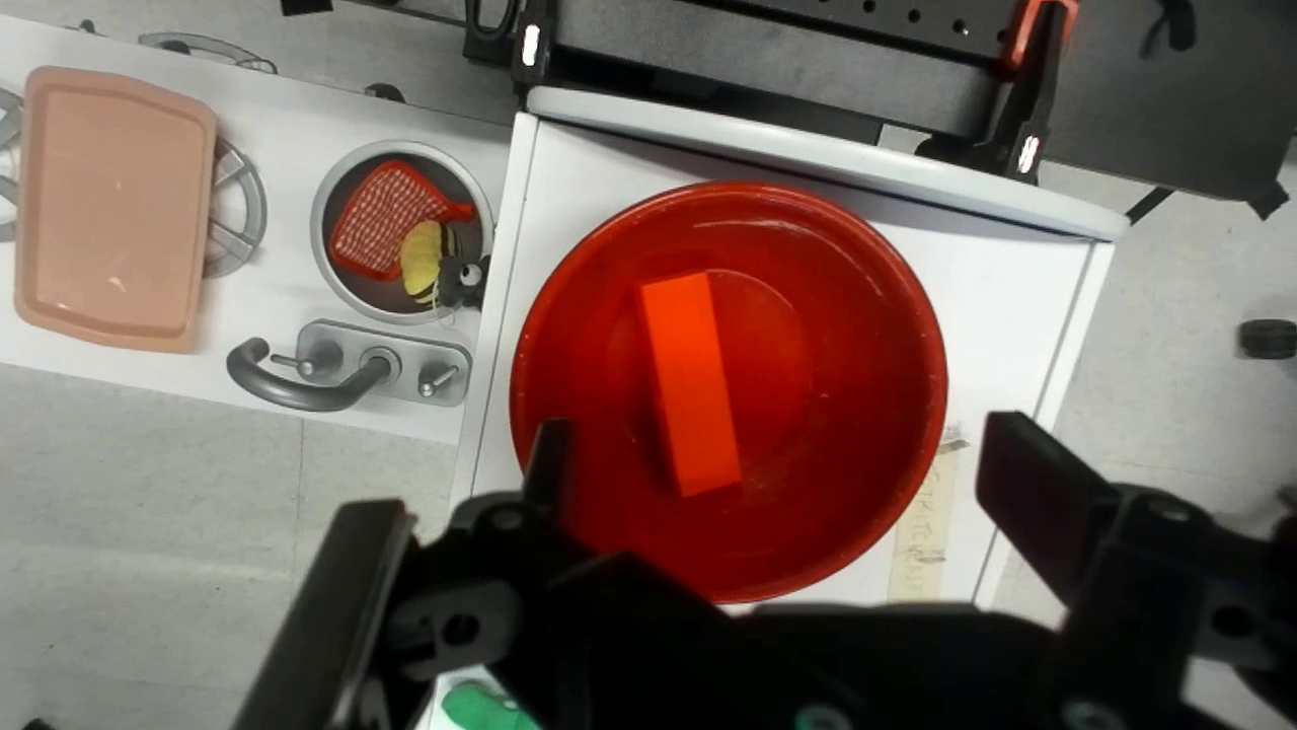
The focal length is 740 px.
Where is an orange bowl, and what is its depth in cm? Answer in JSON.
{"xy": [802, 365], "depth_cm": 31.8}
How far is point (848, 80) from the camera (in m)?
0.42
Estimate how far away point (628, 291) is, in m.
0.30
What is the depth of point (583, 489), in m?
0.29
